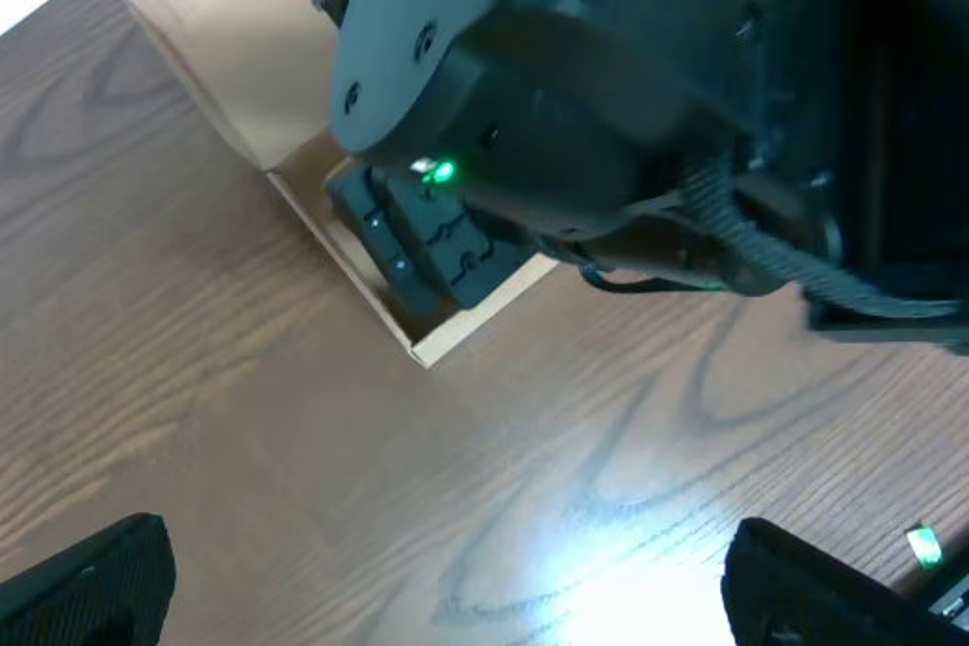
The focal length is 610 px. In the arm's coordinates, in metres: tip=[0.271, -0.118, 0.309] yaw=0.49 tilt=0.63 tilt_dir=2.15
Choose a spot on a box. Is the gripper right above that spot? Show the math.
Box: at (245, 49)
Where the gripper would land: (470, 465)
Error right in the image ≈ -0.136 m
Error up in the image ≈ 0.251 m
Image right, in the arm's axes = (cos(yaw), sin(yaw)) = (cos(0.49), sin(0.49)) = (0.882, 0.471)
Image up, in the arm's axes = (-sin(yaw), cos(yaw)) = (-0.471, 0.882)
Move = error right · image right + error up · image up = -0.136 · (0.882, 0.471) + 0.251 · (-0.471, 0.882) = (-0.238, 0.157) m
Goal = tip + move = (0.271, -0.118) + (-0.238, 0.157) = (0.033, 0.039) m
Length of the move = √((-0.238)² + 0.157²) = 0.285 m
Lined up (within 0.02 m)? 0.285 ≥ 0.02, so no
